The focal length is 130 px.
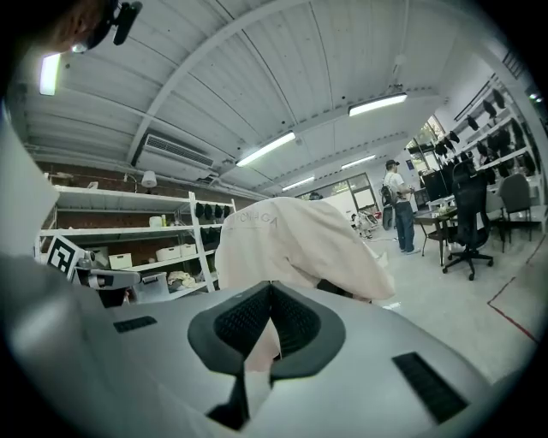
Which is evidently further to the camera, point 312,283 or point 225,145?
point 225,145

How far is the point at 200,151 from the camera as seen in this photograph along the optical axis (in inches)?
87.73

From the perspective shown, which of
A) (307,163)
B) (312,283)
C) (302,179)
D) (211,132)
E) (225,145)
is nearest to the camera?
(312,283)

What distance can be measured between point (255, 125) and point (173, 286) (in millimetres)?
2802

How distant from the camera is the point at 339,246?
26.1cm

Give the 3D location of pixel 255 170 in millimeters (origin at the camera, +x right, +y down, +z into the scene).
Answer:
(-534, -1374, 3680)

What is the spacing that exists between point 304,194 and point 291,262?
5305 millimetres

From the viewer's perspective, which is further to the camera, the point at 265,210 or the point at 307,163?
the point at 307,163

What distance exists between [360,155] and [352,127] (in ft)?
5.188

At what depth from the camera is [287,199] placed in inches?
13.47

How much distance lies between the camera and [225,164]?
2.923 m

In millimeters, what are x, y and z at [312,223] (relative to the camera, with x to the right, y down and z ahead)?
(92, 16, 297)

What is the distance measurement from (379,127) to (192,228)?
487.3cm

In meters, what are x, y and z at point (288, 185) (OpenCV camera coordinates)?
(0.548, -1.212, 4.808)

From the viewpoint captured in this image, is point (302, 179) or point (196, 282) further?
point (302, 179)

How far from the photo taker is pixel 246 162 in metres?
2.419

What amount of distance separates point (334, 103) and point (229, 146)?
217.6 centimetres

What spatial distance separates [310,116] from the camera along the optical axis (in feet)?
6.719

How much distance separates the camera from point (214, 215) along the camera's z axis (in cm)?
222.4

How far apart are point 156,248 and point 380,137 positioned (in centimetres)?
619.3

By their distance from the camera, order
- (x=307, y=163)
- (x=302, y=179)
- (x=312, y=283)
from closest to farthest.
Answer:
(x=312, y=283) → (x=307, y=163) → (x=302, y=179)

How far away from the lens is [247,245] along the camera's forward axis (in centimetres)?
35.4

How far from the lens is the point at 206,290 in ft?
5.716
